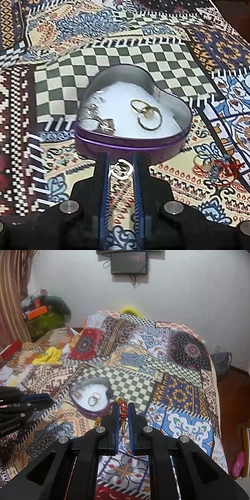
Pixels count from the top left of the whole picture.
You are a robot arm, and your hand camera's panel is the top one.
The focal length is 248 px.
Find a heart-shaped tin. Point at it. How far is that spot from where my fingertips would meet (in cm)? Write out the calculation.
Where the fingertips would meet: at (122, 161), depth ~ 13.1 cm
Heart-shaped tin: at (106, 137), depth ~ 18.3 cm
Forward = object depth - fingertip depth = 18.3 - 13.1 = 5.2 cm
Right of the fingertips ~ -1.2 cm
Down from the fingertips ~ -0.5 cm
Straight-line distance = sqrt(forward**2 + right**2 + down**2) = sqrt(5.2**2 + (-1.2)**2 + (-0.5)**2) = 5.4 cm
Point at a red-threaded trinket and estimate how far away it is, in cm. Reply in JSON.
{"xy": [220, 173], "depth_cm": 20.3}
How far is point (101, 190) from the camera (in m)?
0.089
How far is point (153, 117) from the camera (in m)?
0.218
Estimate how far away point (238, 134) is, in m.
0.239
